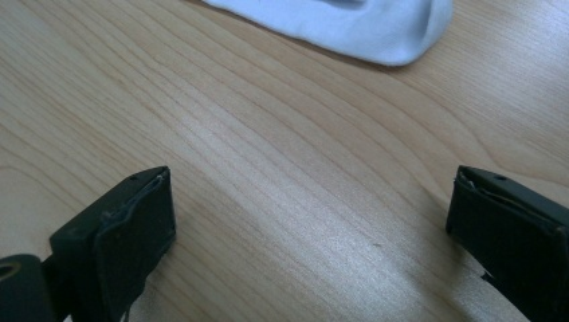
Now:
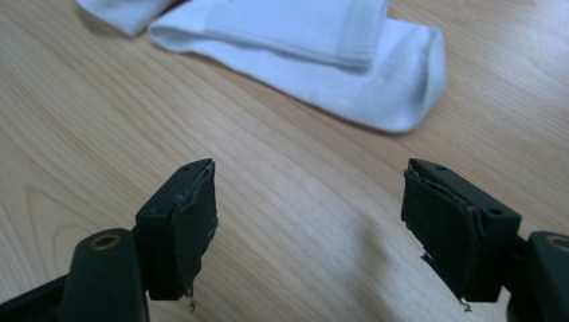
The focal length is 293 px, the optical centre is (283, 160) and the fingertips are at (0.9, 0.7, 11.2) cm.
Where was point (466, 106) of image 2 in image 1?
[472, 42]
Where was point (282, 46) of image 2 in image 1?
out of view
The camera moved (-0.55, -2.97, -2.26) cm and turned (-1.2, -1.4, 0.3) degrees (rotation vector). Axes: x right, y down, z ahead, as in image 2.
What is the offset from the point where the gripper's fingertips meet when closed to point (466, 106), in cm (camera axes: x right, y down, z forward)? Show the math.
Match in image 1: (472, 42)
Lens distortion: small
Without the rotation = (472, 42) rotated by (1.2, 1.4, -0.3) degrees = (483, 32)
Parallax in y = 32 - 106 = -74 px
Pixels from centre = 32 - 160 = -128 px
Depth = (focal length * move down - pixels from centre * move ahead) / parallax = (293 * (-2.97) - (-128) * (-2.26)) / (-74) = (-870.21 - 289.28) / (-74) = -1159.49 / (-74) = 15.7 cm
Right of the camera = (x - centre x) * depth / focal length = (466 - 283) * 15.7 / 293 = 9.8 cm
Down from the camera = (y - centre y) * depth / focal length = (106 - 160) * 15.7 / 293 = -2.9 cm
From the fingertips = (right, down, depth) - fingertips = (9.8, -2.9, 15.7) - (0.9, 0.7, 11.2) = (8.9, -3.6, 4.5) cm
Between the fingers? no
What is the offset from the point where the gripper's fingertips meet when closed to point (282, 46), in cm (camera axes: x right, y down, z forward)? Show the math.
Match in image 1: out of view, so can't triangulate
Depth: about 16.5 cm
Right of the camera = (x - centre x) * depth / focal length = (282 - 283) * 16.5 / 293 = -0.1 cm
Down from the camera = (y - centre y) * depth / focal length = (46 - 160) * 16.5 / 293 = -6.4 cm
From the fingertips = (right, down, depth) - fingertips = (-0.1, -6.4, 16.5) - (0.9, 0.7, 11.2) = (-1.0, -7.1, 5.3) cm
Between the fingers? no
